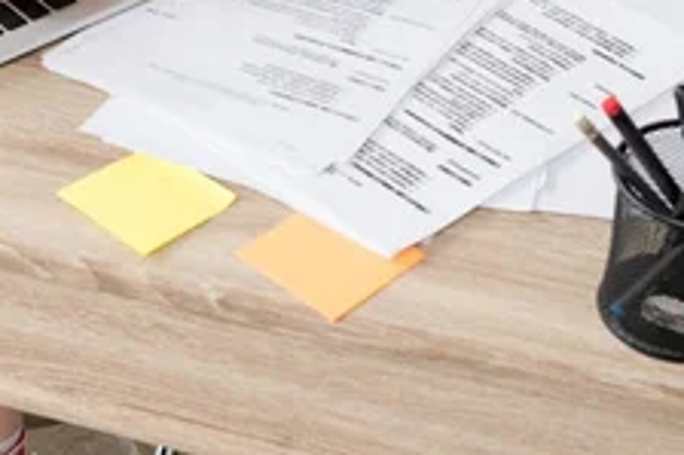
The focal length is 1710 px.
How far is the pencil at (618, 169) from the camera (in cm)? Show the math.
Opposite edges: (579, 119), (659, 213)
Actual size across the view ~ 6.5 cm
Size in the image = sqrt((659 - 579)**2 + (213 - 119)**2) = 123 px
Depth = focal length * actual size / size in the image = 1710 * 6.5 / 123 = 90.4 cm
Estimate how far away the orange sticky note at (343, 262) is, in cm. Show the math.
Opposite edges: (243, 254), (423, 253)
Actual size across the view ~ 10.5 cm
Size in the image = sqrt((423 - 243)**2 + (254 - 253)**2) = 180 px
Depth = focal length * actual size / size in the image = 1710 * 10.5 / 180 = 99.8 cm
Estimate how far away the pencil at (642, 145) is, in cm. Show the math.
Opposite edges: (605, 98), (680, 204)
Actual size across the view ~ 6.9 cm
Size in the image = sqrt((680 - 605)**2 + (204 - 98)**2) = 130 px
Depth = focal length * actual size / size in the image = 1710 * 6.9 / 130 = 90.8 cm
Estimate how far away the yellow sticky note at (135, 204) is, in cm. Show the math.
Opposite edges: (59, 195), (234, 199)
Actual size across the view ~ 10.6 cm
Size in the image = sqrt((234 - 59)**2 + (199 - 195)**2) = 175 px
Depth = focal length * actual size / size in the image = 1710 * 10.6 / 175 = 103.6 cm
